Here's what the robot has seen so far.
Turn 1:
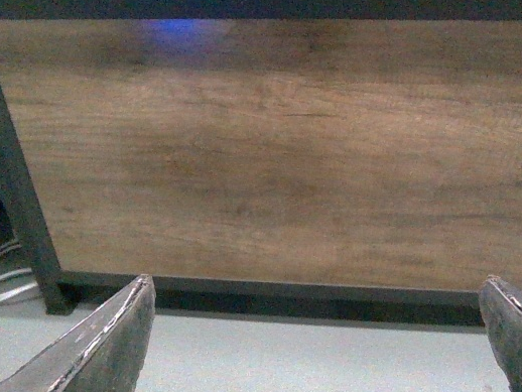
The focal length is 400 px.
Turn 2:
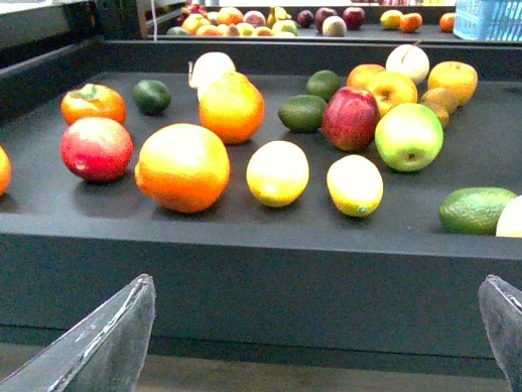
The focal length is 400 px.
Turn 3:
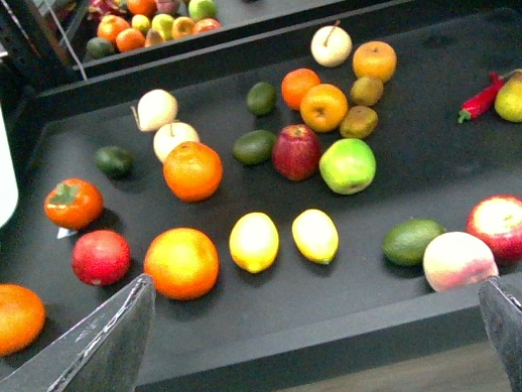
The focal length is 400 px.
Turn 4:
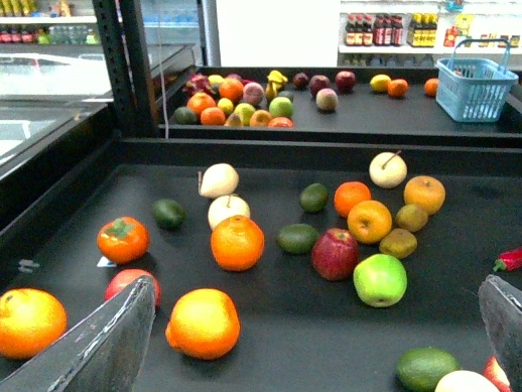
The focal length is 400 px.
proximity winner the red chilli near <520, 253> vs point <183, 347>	Point <183, 347>
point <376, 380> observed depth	0.526 m
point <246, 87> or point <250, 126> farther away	Point <246, 87>
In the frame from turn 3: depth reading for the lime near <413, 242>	0.491 m
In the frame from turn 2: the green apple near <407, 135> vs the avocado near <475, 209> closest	The avocado
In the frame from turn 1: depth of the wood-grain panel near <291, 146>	0.541 m
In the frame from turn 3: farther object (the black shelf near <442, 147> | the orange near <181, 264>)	The black shelf
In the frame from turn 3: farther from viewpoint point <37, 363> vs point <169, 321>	Point <169, 321>
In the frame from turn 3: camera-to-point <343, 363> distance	0.440 m
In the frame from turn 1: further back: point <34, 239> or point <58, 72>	Point <34, 239>
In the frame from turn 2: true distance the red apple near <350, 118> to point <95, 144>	0.321 m
